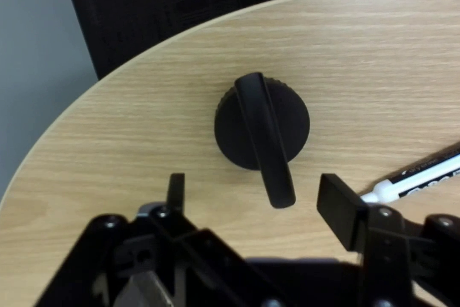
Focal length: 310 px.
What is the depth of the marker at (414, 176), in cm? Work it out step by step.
True size ≈ 1.7 cm
Edge pixels: (410, 168), (420, 189)
Size in pixels = √((420 - 410)² + (189 - 168)²) = 23 px
Distance from the camera = focal length · true size / size in pixels = 310 · 1.7 / 23 = 22.9 cm
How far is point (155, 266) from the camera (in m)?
0.119
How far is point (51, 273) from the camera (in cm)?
32.6
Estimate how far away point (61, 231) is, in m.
0.302
